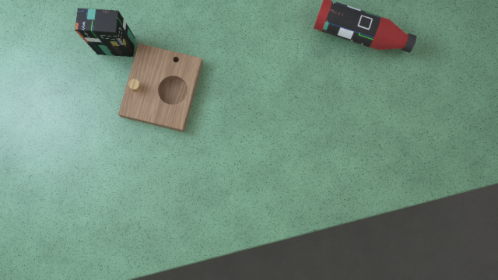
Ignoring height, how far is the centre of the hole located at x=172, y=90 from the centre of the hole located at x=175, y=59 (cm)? 5.3
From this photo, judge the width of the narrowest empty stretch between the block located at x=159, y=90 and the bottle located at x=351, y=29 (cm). 19.6
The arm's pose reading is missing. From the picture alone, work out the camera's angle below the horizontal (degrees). 81
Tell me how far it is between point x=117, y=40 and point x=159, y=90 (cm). 10.8
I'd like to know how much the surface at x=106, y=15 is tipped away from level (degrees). 0
